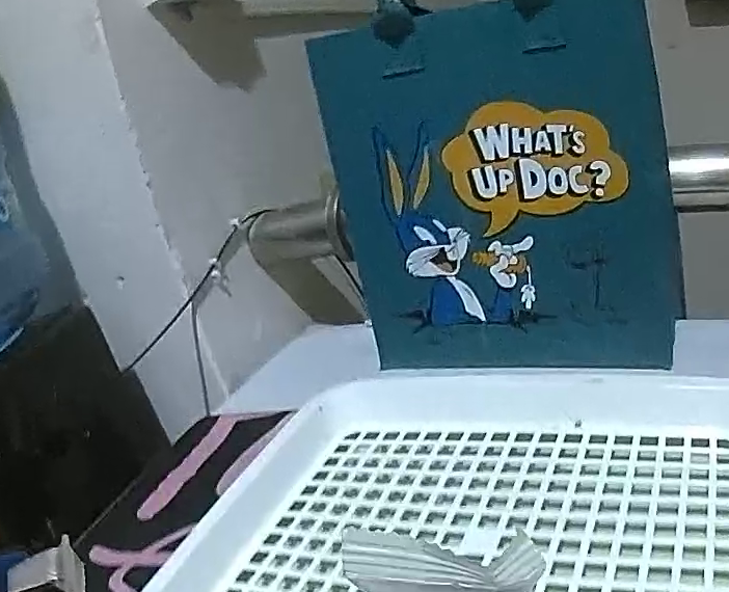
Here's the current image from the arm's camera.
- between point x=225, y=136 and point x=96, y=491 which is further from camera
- Point x=225, y=136 is further away.
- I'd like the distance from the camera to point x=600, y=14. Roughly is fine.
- The camera is 400 millimeters from point x=600, y=14.
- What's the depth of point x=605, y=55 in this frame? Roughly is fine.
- About 409 millimeters from the camera.
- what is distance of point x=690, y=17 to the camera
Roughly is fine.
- The depth is 1283 millimeters.
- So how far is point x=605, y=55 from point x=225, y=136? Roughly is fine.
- Just about 410 millimeters.
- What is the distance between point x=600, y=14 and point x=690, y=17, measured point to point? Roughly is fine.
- That's roughly 1166 millimeters.
